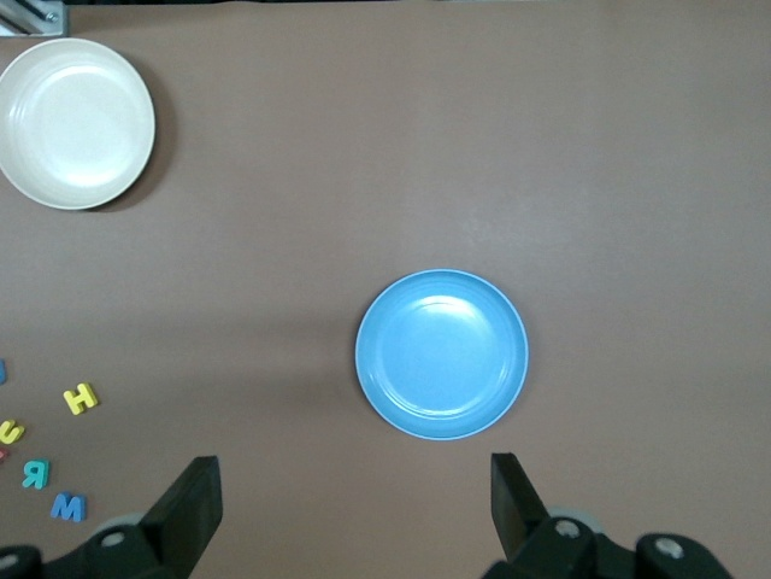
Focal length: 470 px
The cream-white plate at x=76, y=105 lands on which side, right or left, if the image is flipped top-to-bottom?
left
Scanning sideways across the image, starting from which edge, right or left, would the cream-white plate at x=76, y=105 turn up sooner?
left
